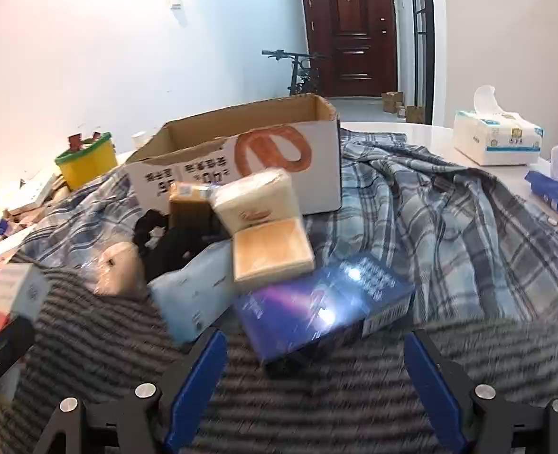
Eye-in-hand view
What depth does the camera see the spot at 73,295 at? Approx. 19.4 centimetres.
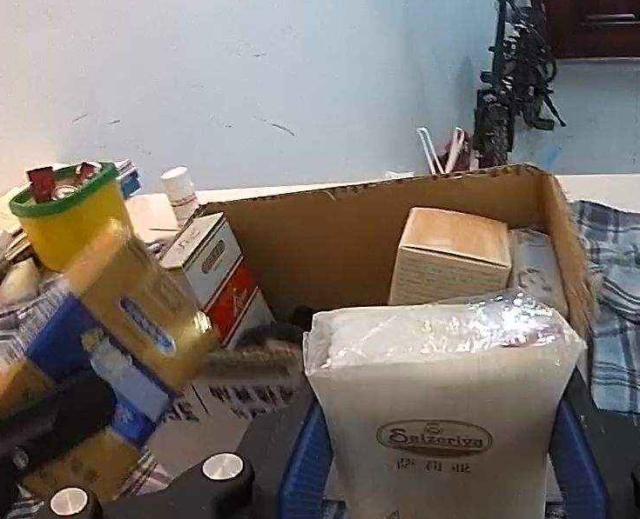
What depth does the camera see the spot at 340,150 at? Approx. 156.5 centimetres.
